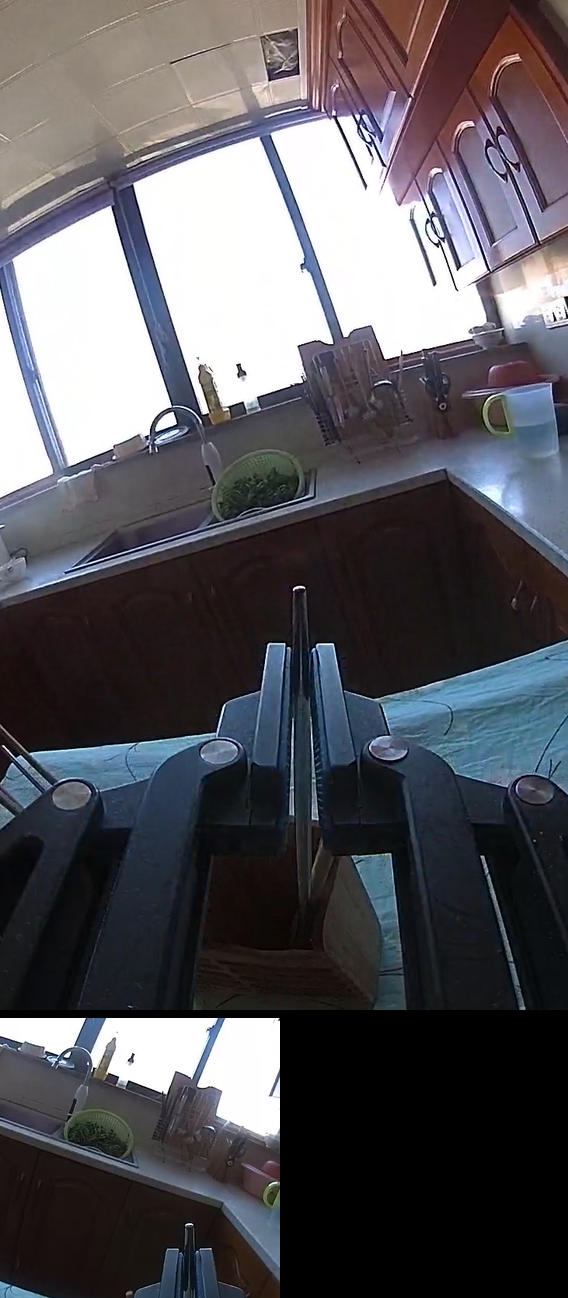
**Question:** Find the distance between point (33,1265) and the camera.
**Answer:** 1.24 metres

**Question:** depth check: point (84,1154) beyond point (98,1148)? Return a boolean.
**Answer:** false

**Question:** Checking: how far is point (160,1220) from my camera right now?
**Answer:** 1.25 metres

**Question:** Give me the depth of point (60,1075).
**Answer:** 1.71 metres

